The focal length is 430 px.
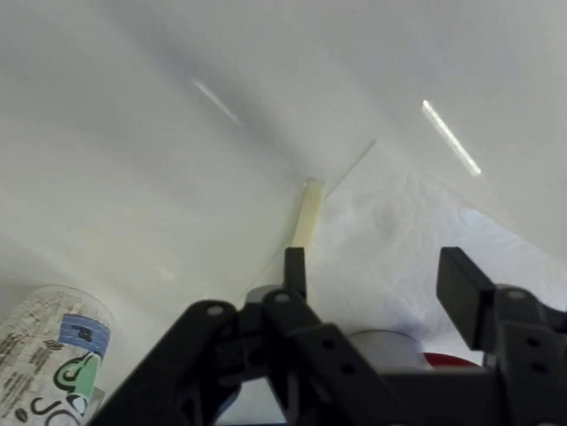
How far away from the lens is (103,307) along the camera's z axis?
0.297 m

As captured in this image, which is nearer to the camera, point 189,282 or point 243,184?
point 243,184

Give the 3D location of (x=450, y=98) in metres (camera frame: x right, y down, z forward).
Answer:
(0.075, -0.051, 0.193)

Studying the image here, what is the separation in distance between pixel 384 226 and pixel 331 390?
16.5cm

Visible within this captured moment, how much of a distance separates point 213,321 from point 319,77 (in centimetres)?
12.5

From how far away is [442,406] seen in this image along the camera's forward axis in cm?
8.5

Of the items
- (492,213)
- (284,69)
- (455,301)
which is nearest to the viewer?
(455,301)

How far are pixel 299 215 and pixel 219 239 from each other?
5.1cm

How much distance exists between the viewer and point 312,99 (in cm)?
19.9

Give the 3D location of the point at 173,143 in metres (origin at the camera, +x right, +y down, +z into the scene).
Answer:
(-0.055, -0.035, 0.220)

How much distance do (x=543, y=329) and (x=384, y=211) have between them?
135 millimetres

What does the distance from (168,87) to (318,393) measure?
161mm

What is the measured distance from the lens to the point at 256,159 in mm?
220

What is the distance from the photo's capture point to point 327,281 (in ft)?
0.872

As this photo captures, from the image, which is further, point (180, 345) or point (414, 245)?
point (414, 245)

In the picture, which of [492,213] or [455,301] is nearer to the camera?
[455,301]

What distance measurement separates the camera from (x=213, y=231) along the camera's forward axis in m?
0.251

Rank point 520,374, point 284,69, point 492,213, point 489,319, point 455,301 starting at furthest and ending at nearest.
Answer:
point 492,213 → point 284,69 → point 455,301 → point 489,319 → point 520,374

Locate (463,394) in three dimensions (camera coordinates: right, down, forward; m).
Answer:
(0.037, 0.037, 0.088)

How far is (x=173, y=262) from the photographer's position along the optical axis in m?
0.269

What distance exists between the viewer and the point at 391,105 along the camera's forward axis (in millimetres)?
197

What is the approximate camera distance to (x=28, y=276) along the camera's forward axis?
0.937ft

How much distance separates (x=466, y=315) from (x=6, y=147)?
0.762 ft
